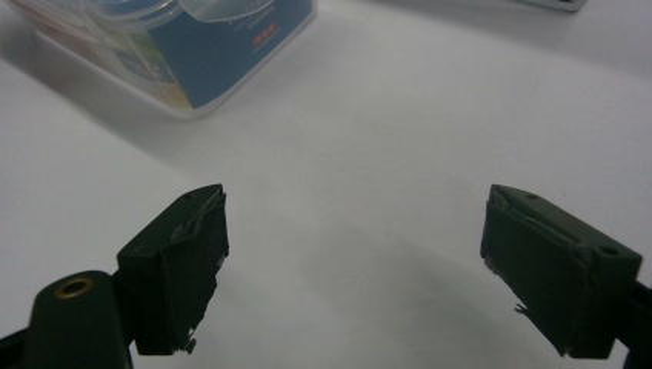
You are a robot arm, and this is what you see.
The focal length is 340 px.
**Depth of the container located at [176, 46] from the viewer?**
around 135 millimeters

**Does the gap between the lens and pixel [585, 196] exceed 60 millimeters? (Y/N)**
Y

**Need depth of pixel [209, 71] from the camera.**
around 158 millimeters

**Determine the distance from the container located at [176, 46] to pixel [511, 105].**
around 153 millimeters

**If I'm looking through this camera, how far away is pixel [309, 131]?**
around 163 millimeters

**What's the distance between pixel [309, 131] and pixel [585, 196]?**
around 120 millimeters

